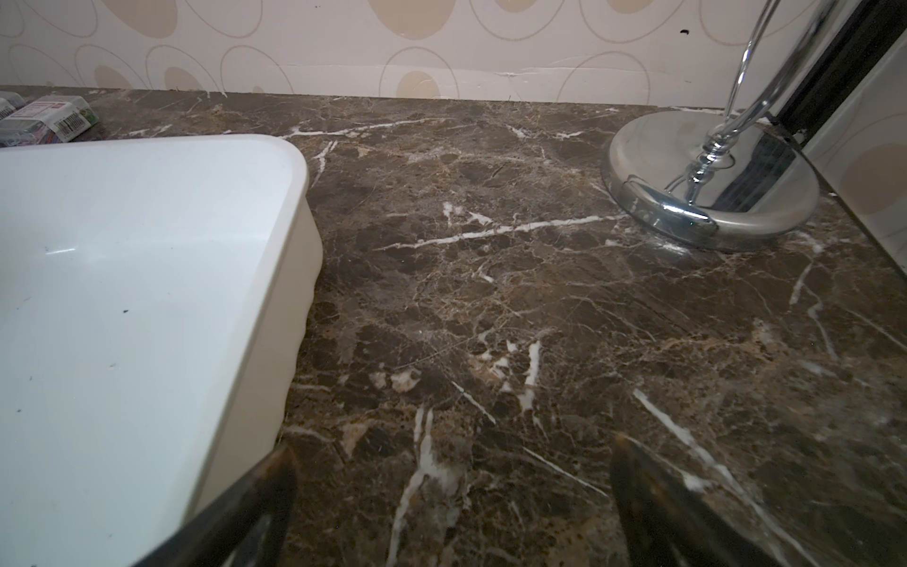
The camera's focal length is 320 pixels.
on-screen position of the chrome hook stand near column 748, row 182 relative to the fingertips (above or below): above
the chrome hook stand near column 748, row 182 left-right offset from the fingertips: right: 21.0 cm
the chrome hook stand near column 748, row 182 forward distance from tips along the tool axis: 17.2 cm
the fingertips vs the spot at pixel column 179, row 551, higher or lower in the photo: higher
